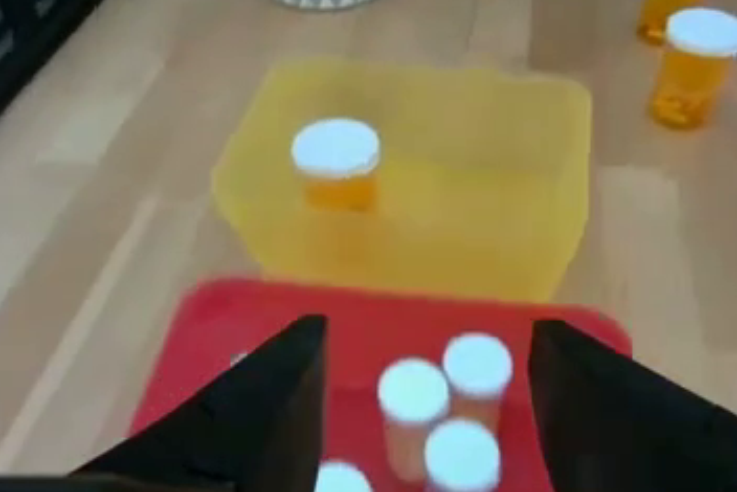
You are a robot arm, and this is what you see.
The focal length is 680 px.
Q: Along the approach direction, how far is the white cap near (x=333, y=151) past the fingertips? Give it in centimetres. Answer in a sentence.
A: The approach depth from the fingertips to the white cap near (x=333, y=151) is about 24.5 centimetres.
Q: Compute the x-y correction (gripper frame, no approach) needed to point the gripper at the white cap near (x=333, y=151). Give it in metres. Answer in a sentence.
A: The alignment correction needed for the white cap near (x=333, y=151) in the gripper frame is 0.030 metres to the left and 0.023 metres down.
